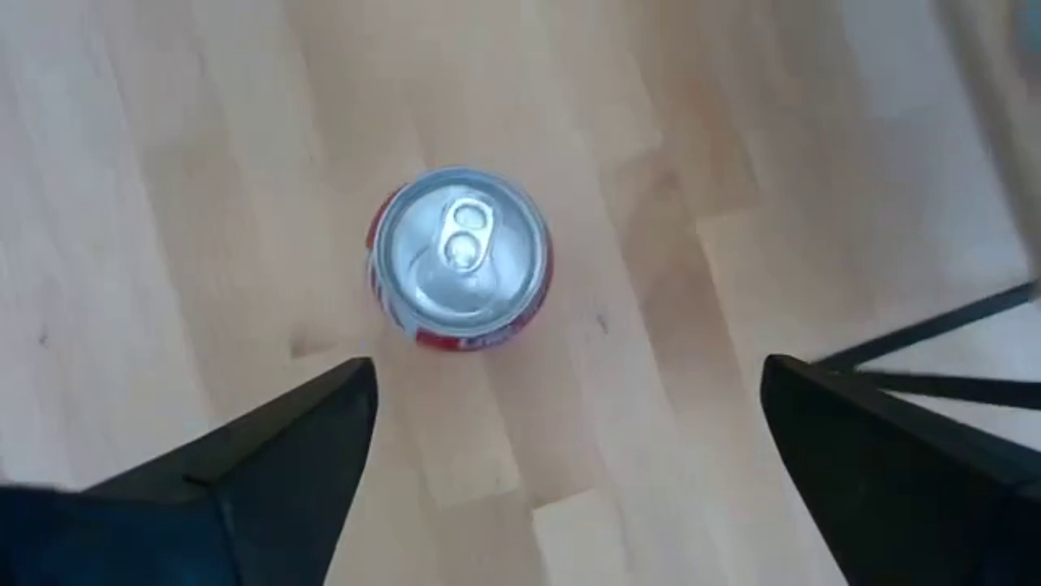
A grasp on the red cola can at (461,249) requires a jaw opening of about 5.7 cm.
